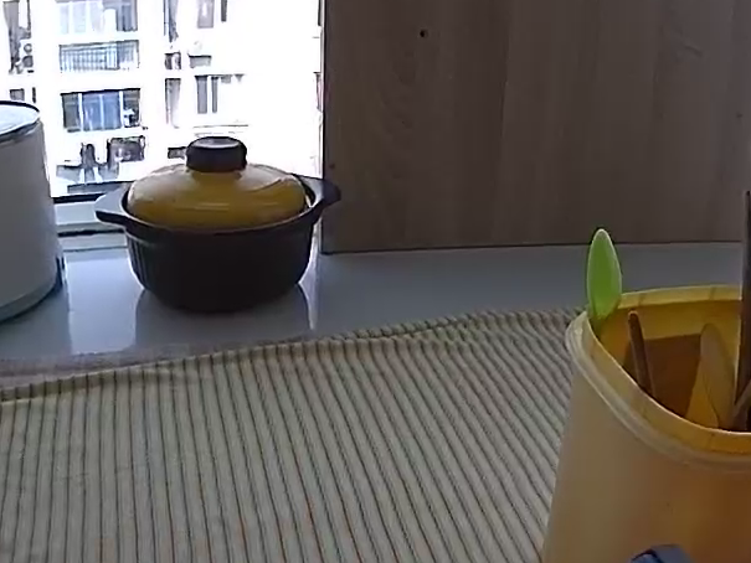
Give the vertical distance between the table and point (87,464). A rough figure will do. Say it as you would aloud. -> Zero centimetres
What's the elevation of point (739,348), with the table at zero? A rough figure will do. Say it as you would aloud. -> Twelve centimetres
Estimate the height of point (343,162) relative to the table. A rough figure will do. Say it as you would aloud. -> Eight centimetres
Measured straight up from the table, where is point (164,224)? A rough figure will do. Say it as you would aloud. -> Seven centimetres
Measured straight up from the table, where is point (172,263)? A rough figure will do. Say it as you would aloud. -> Four centimetres
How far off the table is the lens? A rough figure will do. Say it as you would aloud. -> Twenty-eight centimetres
